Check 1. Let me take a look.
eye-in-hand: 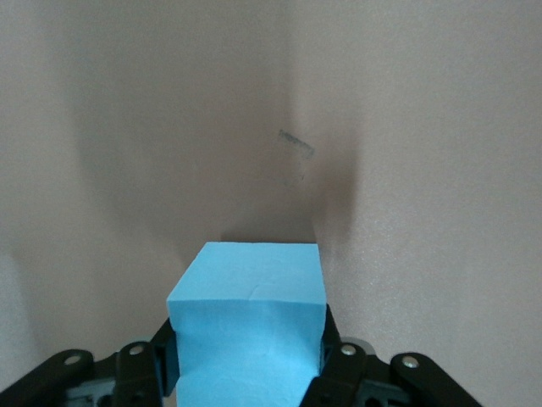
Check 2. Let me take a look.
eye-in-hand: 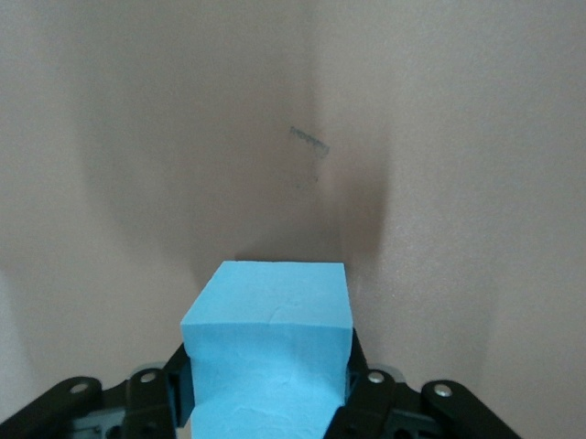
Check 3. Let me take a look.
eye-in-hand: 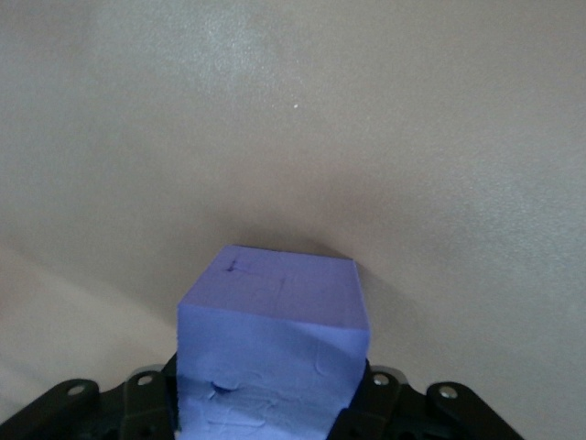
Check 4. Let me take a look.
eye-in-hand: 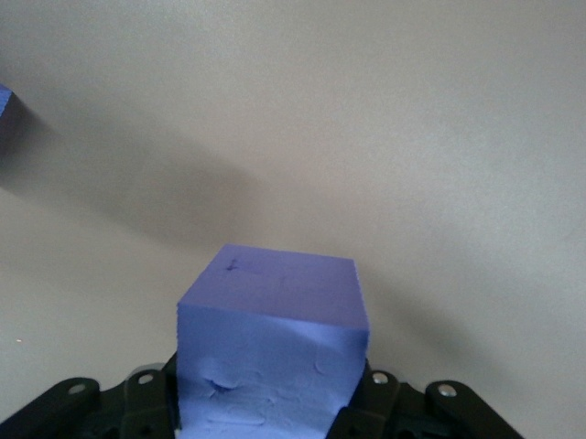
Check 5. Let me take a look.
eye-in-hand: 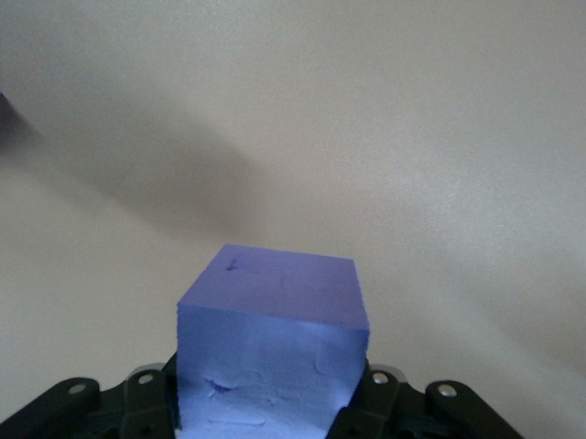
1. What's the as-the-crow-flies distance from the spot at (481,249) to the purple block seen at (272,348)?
9 inches.
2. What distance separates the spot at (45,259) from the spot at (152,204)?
4 inches.
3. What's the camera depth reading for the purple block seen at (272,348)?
4 inches.
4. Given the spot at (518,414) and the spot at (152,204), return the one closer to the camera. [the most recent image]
The spot at (152,204).
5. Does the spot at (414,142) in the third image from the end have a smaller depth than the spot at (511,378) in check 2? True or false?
True.
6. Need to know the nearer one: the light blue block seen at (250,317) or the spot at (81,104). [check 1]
The light blue block seen at (250,317).
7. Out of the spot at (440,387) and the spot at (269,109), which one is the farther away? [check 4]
The spot at (269,109).
